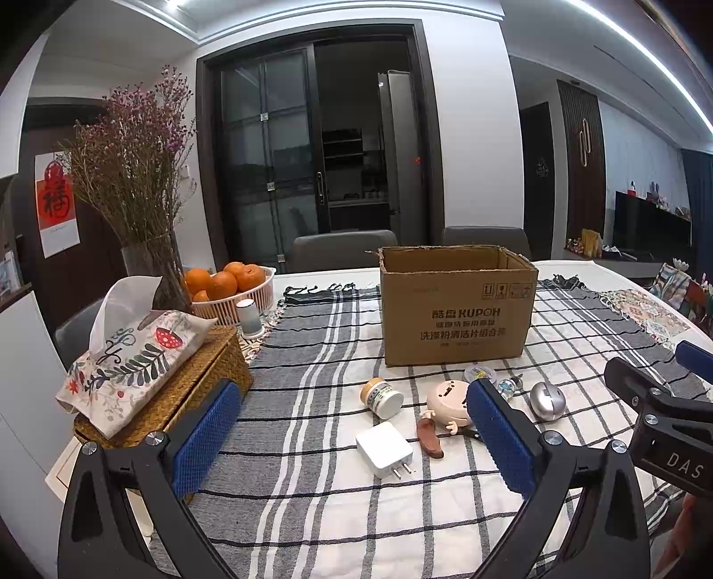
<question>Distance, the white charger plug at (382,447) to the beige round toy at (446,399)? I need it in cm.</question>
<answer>9.3cm</answer>
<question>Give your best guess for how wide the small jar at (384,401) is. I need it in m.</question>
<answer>0.036m</answer>
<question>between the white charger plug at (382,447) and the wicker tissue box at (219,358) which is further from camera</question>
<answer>The wicker tissue box</answer>
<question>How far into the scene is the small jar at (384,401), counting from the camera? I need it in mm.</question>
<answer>299mm</answer>
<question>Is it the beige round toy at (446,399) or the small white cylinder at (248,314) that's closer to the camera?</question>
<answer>The beige round toy</answer>
